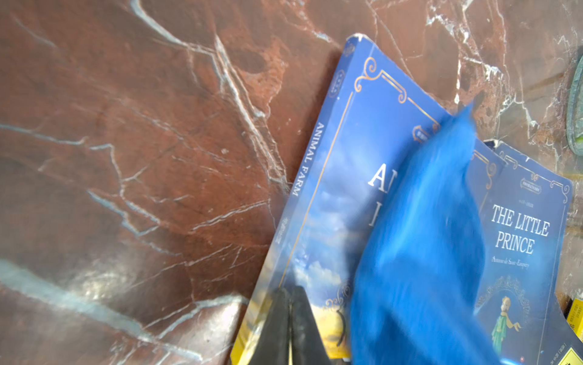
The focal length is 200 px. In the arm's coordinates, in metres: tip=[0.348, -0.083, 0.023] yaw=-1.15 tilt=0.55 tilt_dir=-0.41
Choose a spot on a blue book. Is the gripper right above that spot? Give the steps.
Blue book: at (379, 117)
Going straight down, the gripper lands at: (284, 287)
Error right in the picture ≈ 0.056 m
Error up in the picture ≈ 0.080 m
Picture right, in the arm's axes = (cos(yaw), sin(yaw)) = (cos(-1.15), sin(-1.15)) = (0.408, -0.913)
Picture up, in the arm's axes = (-sin(yaw), cos(yaw)) = (0.913, 0.408)
Move = error right × picture right + error up × picture up = 0.056 × (0.408, -0.913) + 0.080 × (0.913, 0.408) = (0.096, -0.018) m
New position = tip + move = (0.348, -0.083) + (0.096, -0.018) = (0.444, -0.101) m
Length of the move = √(0.096² + (-0.018)²) = 0.098 m
Lined up (within 0.02 m)? 0.098 ≥ 0.02, so no
